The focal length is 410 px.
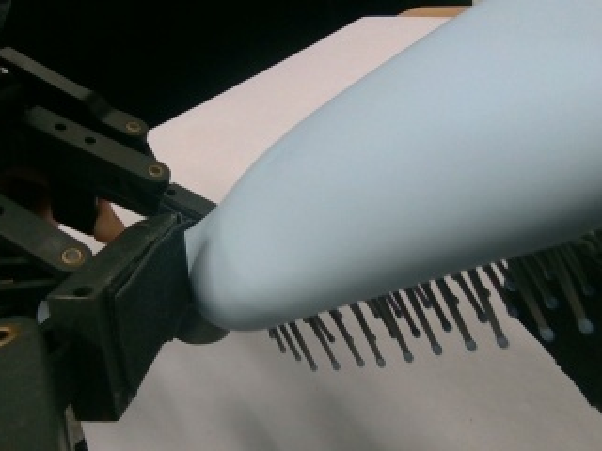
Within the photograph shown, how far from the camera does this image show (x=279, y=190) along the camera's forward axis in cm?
8.2

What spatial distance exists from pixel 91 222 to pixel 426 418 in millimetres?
143

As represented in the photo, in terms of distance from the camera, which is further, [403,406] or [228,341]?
[228,341]

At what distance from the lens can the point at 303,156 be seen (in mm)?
80

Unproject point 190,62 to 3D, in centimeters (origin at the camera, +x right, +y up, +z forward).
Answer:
(-27.8, 41.3, 104.2)

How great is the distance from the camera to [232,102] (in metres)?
0.462

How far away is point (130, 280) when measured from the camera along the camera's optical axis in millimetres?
68

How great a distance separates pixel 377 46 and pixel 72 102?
0.409 metres

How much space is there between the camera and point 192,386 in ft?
0.613

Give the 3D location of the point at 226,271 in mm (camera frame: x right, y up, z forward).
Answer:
(-16, -10, 87)

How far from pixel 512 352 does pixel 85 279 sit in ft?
0.498

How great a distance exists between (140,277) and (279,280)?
0.081ft

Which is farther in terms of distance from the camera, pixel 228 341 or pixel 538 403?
pixel 228 341

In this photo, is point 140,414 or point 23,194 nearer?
point 23,194

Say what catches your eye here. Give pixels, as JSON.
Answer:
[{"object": "bristles", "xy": [446, 326]}]

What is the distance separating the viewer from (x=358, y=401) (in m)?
0.159

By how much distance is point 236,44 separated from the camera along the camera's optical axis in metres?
1.072

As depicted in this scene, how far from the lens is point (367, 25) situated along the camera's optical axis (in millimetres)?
547
